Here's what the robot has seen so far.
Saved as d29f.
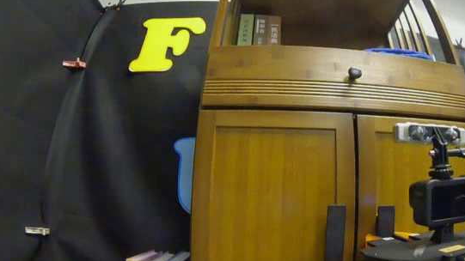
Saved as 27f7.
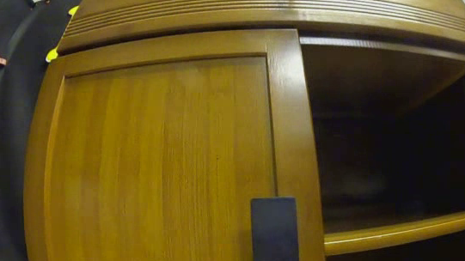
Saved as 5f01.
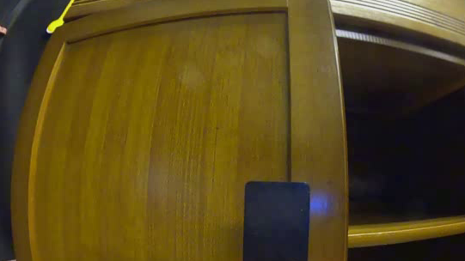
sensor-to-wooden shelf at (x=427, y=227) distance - 190 mm.
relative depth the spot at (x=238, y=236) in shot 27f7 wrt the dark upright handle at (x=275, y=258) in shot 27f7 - 32 mm.
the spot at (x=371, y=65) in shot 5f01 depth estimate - 313 mm.
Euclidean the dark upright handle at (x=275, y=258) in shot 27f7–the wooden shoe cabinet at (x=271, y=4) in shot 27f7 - 277 mm.
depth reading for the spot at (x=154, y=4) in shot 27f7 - 287 mm.
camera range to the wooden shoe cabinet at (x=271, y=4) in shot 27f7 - 270 mm.
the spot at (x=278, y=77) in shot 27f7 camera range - 238 mm.
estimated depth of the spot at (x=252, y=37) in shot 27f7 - 255 mm.
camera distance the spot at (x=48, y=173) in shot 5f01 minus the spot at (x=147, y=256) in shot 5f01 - 34 mm.
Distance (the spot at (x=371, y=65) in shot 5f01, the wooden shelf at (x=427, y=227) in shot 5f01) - 233 mm.
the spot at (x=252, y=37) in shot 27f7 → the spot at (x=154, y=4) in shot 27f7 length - 135 mm.
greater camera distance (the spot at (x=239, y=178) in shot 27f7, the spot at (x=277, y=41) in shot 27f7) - The spot at (x=277, y=41) in shot 27f7.
